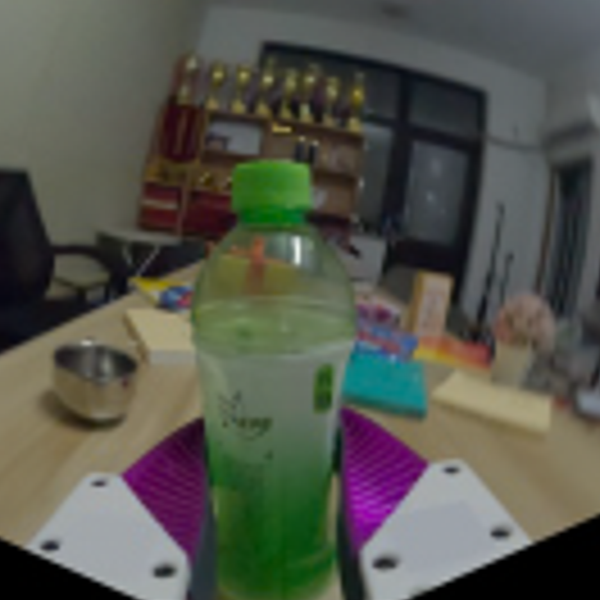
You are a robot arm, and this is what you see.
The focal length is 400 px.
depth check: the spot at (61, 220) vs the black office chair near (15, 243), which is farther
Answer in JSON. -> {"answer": "spot at (61, 220)"}
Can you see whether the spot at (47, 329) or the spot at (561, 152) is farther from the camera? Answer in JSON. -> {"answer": "spot at (561, 152)"}
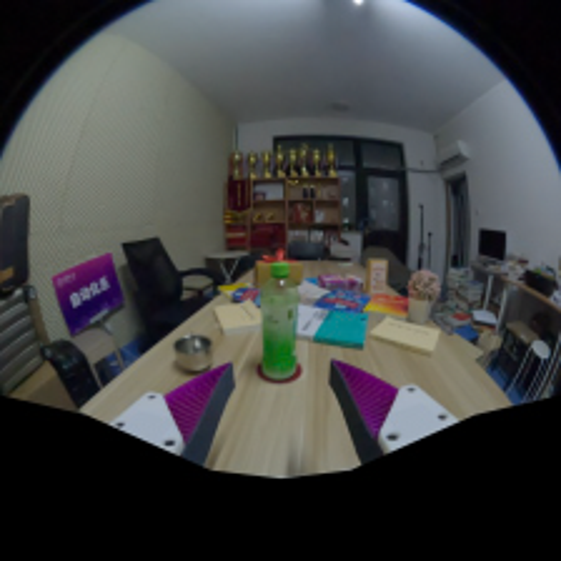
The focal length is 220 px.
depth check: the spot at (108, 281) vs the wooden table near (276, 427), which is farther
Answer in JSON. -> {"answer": "spot at (108, 281)"}
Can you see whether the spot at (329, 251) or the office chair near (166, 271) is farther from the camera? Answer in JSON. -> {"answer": "spot at (329, 251)"}
